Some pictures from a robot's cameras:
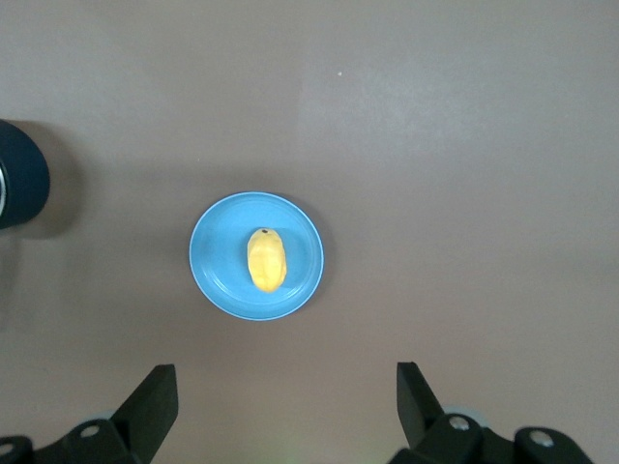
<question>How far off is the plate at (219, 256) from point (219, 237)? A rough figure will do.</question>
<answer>~30 millimeters</answer>
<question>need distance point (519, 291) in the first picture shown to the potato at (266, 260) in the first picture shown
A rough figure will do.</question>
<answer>~386 millimeters</answer>
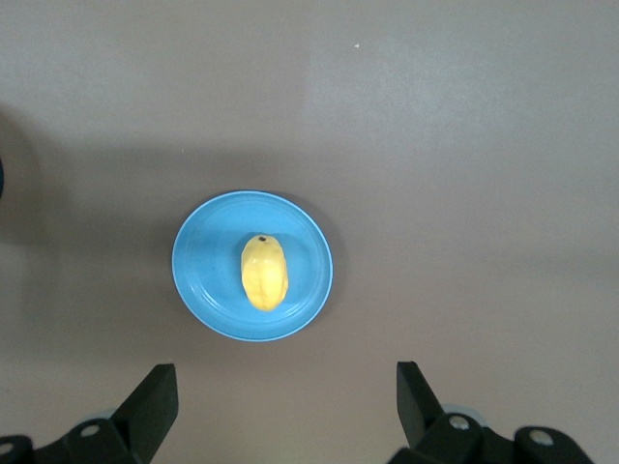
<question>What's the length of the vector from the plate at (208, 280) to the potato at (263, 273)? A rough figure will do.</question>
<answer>~108 millimeters</answer>
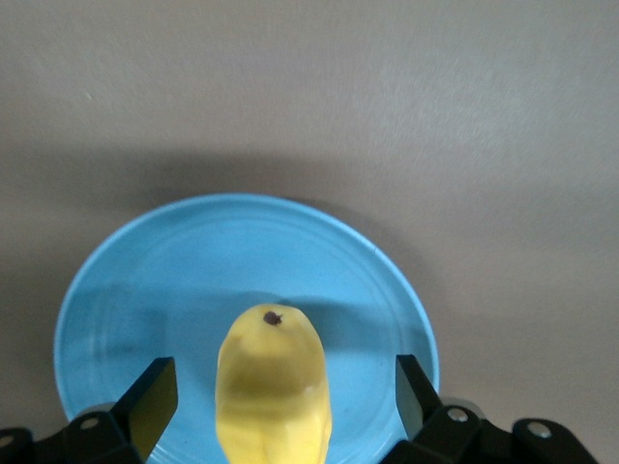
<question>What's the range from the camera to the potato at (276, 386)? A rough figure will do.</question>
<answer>~144 millimeters</answer>
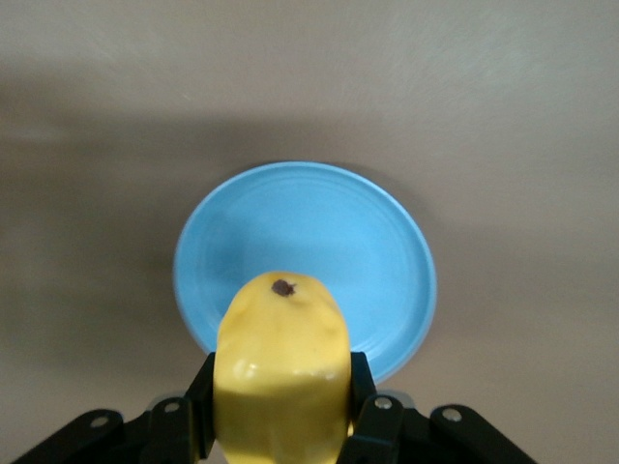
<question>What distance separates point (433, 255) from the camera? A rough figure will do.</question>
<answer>~288 millimeters</answer>
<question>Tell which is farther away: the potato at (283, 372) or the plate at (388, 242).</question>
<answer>the plate</answer>
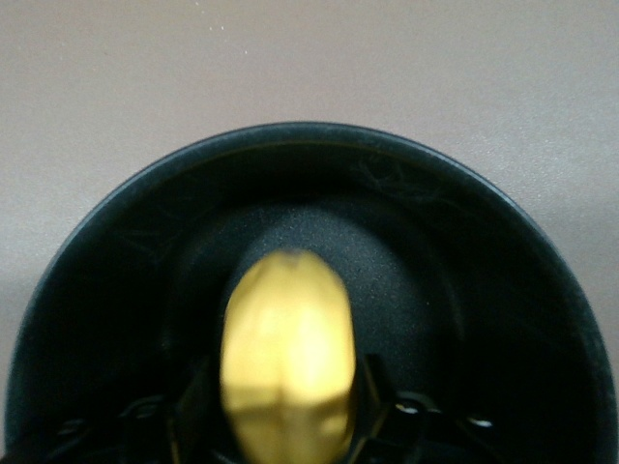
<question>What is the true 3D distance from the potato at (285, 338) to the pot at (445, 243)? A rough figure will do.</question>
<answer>~86 millimeters</answer>
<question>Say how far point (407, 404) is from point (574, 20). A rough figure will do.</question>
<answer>~202 millimeters</answer>
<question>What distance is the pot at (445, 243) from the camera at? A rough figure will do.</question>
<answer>~167 millimeters</answer>
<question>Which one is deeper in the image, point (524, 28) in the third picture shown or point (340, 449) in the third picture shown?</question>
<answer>point (340, 449) in the third picture shown</answer>
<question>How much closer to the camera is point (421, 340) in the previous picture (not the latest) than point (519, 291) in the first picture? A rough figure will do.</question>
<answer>281 millimeters</answer>
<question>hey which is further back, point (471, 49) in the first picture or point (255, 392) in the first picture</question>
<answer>point (255, 392) in the first picture</answer>
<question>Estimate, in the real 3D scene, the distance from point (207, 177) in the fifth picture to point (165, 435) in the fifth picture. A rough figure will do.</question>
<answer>~74 millimeters</answer>
